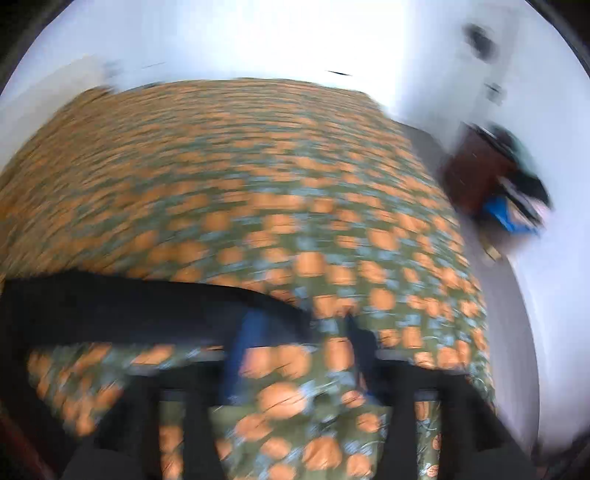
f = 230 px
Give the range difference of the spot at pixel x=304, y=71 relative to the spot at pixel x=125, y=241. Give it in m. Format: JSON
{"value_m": 1.07}
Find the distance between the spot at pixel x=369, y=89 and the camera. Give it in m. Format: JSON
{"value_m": 1.52}
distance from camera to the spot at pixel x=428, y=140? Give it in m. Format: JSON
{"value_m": 1.97}
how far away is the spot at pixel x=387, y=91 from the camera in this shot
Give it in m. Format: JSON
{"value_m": 1.52}
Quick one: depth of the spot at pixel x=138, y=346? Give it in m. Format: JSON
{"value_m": 0.24}
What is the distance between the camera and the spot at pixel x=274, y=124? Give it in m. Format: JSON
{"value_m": 0.63}
